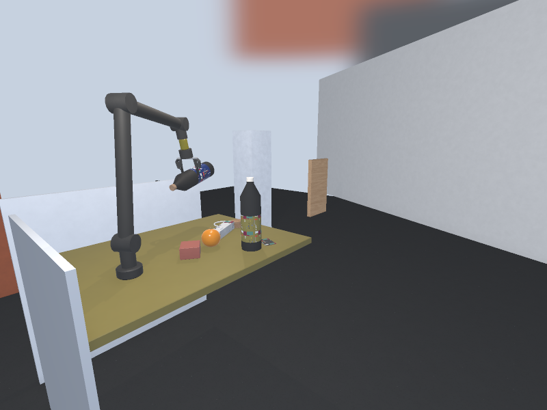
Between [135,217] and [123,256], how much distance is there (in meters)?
0.736

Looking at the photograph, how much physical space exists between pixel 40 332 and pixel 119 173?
674 mm

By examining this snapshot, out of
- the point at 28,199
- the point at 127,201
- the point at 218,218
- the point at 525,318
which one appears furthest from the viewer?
the point at 525,318

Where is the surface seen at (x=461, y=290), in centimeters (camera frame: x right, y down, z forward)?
(149.4, 68.1, 222.5)

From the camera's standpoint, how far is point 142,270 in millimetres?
992

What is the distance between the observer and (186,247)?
44.04 inches

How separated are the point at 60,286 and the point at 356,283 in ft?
6.937

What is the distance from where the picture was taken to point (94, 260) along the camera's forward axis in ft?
3.656

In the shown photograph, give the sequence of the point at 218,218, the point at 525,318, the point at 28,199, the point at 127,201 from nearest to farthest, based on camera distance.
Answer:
the point at 127,201
the point at 28,199
the point at 218,218
the point at 525,318

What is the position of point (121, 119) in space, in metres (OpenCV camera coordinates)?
(-0.489, -0.274, 0.902)

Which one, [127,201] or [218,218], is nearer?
[127,201]

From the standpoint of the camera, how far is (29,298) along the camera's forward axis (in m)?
1.061

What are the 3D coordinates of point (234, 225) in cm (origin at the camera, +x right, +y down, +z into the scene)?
(-20.9, 10.9, 151.8)

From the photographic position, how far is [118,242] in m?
0.932

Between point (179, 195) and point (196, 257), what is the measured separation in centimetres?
79.9

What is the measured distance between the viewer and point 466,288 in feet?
7.435

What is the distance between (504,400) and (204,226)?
165.8 cm

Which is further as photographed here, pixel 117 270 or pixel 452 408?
pixel 452 408

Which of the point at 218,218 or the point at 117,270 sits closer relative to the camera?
the point at 117,270

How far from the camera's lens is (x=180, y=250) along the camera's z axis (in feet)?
3.618

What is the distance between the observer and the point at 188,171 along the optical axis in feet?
4.651

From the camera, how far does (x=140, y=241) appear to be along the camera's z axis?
98.4cm

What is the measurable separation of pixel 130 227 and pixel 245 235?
436 millimetres
